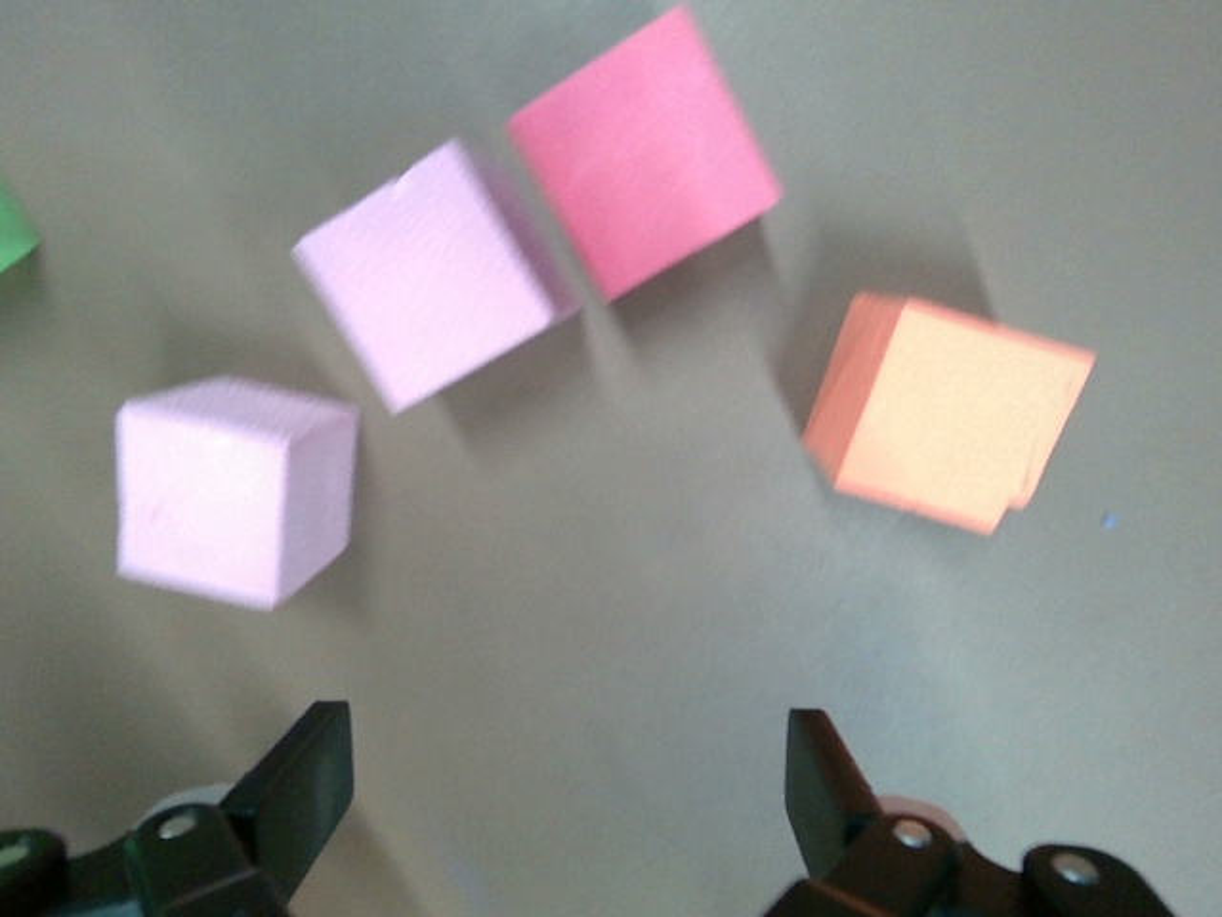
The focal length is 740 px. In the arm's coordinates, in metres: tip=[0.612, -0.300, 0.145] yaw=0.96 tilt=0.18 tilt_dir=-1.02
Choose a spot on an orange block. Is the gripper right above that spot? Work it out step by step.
Orange block: pixel (944, 405)
Going straight down, the gripper lands at: (618, 524)
Gap right in the picture ≈ 0.105 m
Gap up in the picture ≈ 0.060 m
Picture right, in the arm's axes = (cos(yaw), sin(yaw)) = (cos(0.96), sin(0.96)) = (0.574, 0.819)
Picture up, in the arm's axes = (-sin(yaw), cos(yaw)) = (-0.819, 0.574)
Move = gap right × picture right + gap up × picture up = 0.105 × (0.574, 0.819) + 0.060 × (-0.819, 0.574) = (0.011, 0.120) m
Goal = tip + move = (0.612, -0.300) + (0.011, 0.120) = (0.623, -0.180) m
Length of the move = √(0.011² + 0.120²) = 0.121 m
Lined up (within 0.02 m)? 0.121 ≥ 0.02, so no
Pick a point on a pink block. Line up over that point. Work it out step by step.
Pink block: pixel (235, 467)
Going straight down, the gripper lands at: (618, 524)
Gap right in the picture ≈ -0.127 m
Gap up in the picture ≈ 0.040 m
Picture right, in the arm's axes = (cos(yaw), sin(yaw)) = (cos(0.96), sin(0.96)) = (0.574, 0.819)
Picture up, in the arm's axes = (-sin(yaw), cos(yaw)) = (-0.819, 0.574)
Move = gap right × picture right + gap up × picture up = -0.127 × (0.574, 0.819) + 0.040 × (-0.819, 0.574) = (-0.106, -0.081) m
Goal = tip + move = (0.612, -0.300) + (-0.106, -0.081) = (0.506, -0.381) m
Length of the move = √((-0.106)² + (-0.081)²) = 0.133 m
Lined up before moving (within 0.02 m)? 0.133 ≥ 0.02, so no
